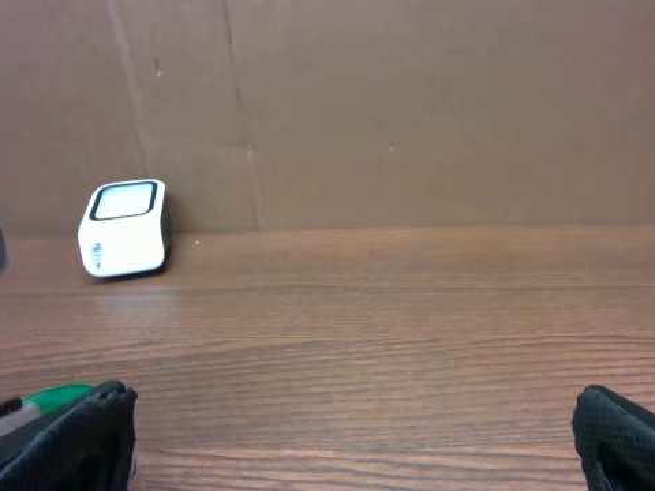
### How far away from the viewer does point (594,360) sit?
approx. 13.9in

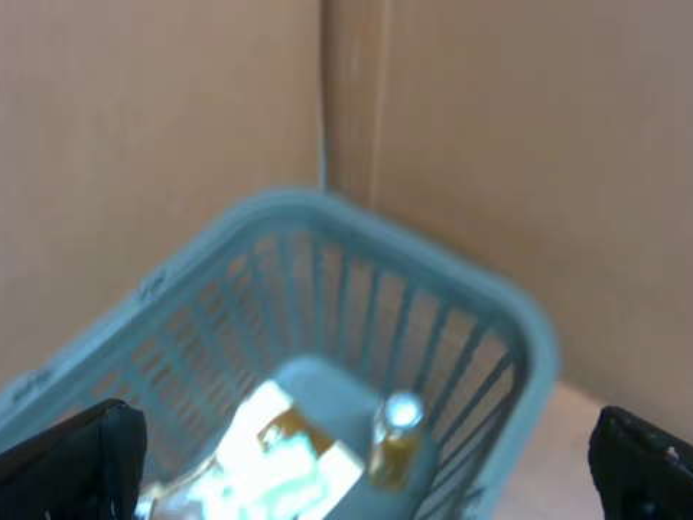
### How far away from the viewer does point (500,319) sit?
approx. 14.7in

